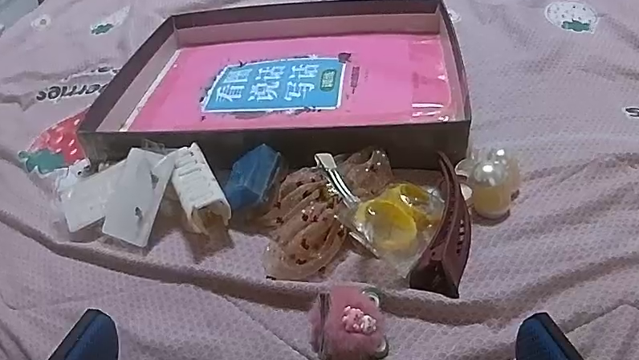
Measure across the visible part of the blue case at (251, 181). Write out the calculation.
Physical size ~ 5.0 cm
Endpoints: (236, 212), (269, 146)
Apparent size = sqrt((269 - 236)**2 + (212 - 146)**2) = 74 px
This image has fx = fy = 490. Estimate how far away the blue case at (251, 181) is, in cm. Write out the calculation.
Distance from the camera = focal length * physical size / apparent size = 490 * 5.0 / 74 = 33.1 cm
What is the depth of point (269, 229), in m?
0.315
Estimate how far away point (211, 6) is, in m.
0.610
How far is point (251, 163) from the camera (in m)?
0.324
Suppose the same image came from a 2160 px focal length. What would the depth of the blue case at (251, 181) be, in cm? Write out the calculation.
Distance from the camera = focal length * physical size / apparent size = 2160 * 5.0 / 74 = 145.9 cm
